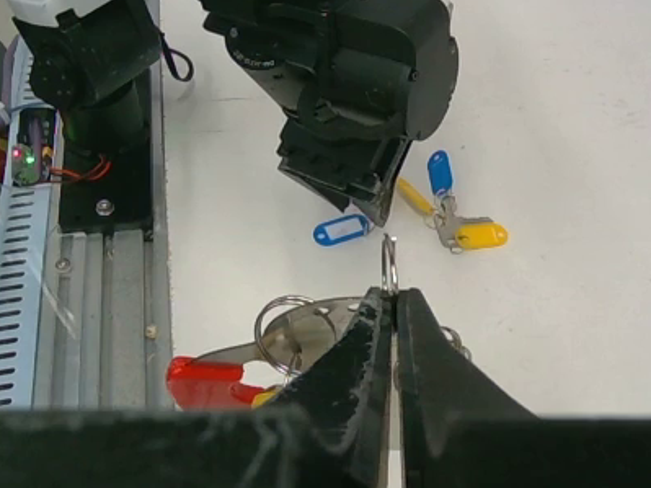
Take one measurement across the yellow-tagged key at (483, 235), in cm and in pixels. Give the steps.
Actual size ≈ 4.7 cm
Endpoints: (456, 235), (508, 235)
Size in the image = 508 - 456 = 52 px
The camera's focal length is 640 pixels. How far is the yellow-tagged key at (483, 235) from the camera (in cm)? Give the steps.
Depth = focal length × actual size / size in the image = 640 × 4.7 / 52 = 57.8 cm
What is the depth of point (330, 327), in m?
0.155
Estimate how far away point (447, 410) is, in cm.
7.9
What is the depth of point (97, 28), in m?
0.433
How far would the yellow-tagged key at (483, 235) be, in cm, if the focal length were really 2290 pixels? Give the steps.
Depth = focal length × actual size / size in the image = 2290 × 4.7 / 52 = 207.0 cm
